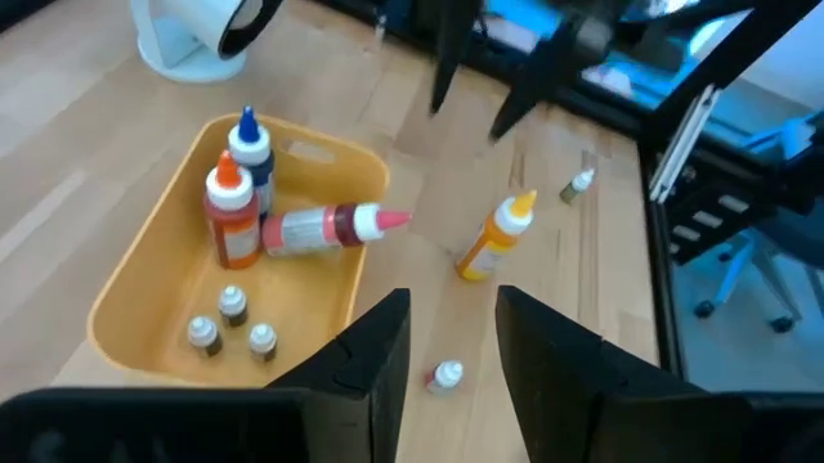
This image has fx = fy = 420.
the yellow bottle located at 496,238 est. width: 3.2 cm.
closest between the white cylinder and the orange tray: The orange tray.
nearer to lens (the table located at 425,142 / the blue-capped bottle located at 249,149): The blue-capped bottle.
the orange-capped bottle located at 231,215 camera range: 27.5 cm.
